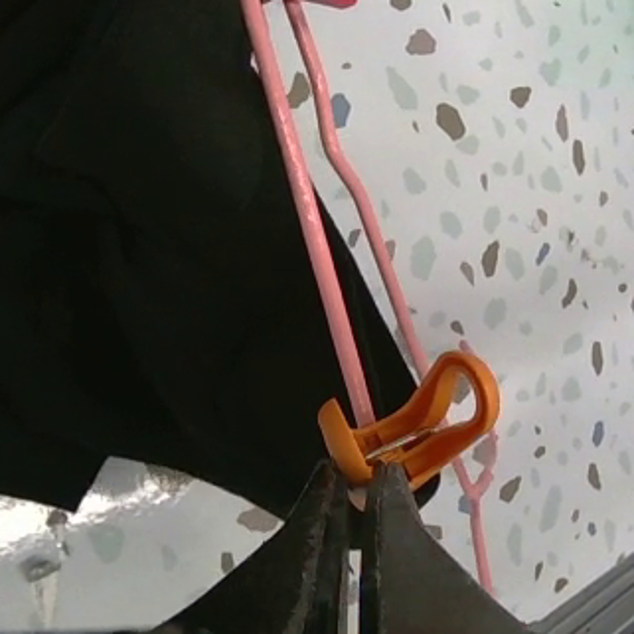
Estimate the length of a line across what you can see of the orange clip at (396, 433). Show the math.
Actual size ≈ 3.3 cm
Opposite edges: (333, 460), (498, 392)
Size in pixels = √((498 − 333)² + (460 − 392)²) = 178 px
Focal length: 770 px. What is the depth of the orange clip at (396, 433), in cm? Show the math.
Depth = focal length × actual size / size in pixels = 770 × 3.3 / 178 = 14.3 cm
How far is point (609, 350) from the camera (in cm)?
47.7
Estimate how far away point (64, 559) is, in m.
0.242
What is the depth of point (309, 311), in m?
0.233
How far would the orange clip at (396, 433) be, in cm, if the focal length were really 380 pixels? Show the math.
Depth = focal length × actual size / size in pixels = 380 × 3.3 / 178 = 7.0 cm
